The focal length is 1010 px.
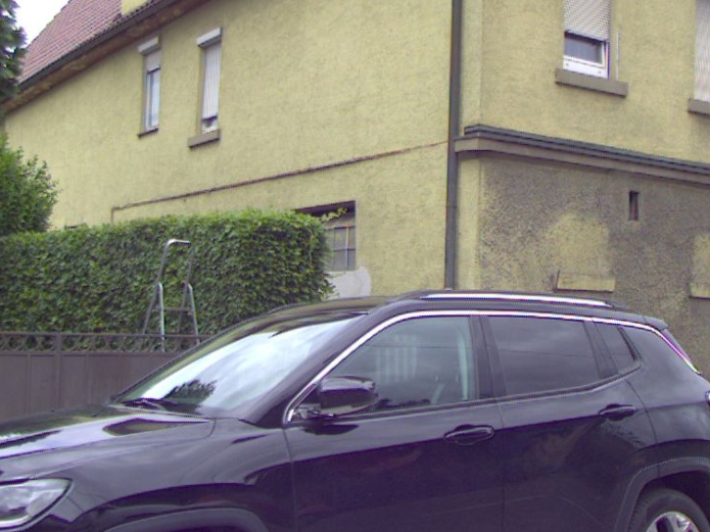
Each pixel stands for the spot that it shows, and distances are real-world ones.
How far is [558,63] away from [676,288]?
293 cm

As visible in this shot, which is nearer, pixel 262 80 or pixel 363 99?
pixel 363 99

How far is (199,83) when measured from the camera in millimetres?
14886

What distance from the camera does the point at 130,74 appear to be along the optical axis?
17059 mm

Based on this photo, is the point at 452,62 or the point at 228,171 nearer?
the point at 452,62

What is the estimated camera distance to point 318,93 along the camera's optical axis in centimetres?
1200

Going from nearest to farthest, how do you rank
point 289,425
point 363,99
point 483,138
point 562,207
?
point 289,425 < point 483,138 < point 562,207 < point 363,99

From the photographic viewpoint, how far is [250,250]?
8822mm

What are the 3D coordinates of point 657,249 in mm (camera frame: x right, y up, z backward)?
(3378, 173, -11375)

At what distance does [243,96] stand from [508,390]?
9.80 m

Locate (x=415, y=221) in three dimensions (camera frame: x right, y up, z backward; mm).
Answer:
(618, 447, -10410)

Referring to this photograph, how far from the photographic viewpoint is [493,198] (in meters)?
9.95

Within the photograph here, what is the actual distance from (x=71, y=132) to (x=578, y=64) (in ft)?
37.8

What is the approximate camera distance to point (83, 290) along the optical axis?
11356 mm

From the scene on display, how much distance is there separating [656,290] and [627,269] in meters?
0.54

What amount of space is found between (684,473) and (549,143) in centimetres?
560

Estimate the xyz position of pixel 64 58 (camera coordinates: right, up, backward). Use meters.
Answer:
(-5.52, 3.80, -19.07)

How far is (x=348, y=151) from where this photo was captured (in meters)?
11.4

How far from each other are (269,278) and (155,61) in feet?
27.4

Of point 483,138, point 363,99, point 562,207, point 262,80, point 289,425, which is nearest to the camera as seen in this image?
point 289,425

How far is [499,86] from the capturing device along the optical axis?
10.0 m

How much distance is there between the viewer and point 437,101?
402 inches

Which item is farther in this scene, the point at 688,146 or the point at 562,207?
the point at 688,146
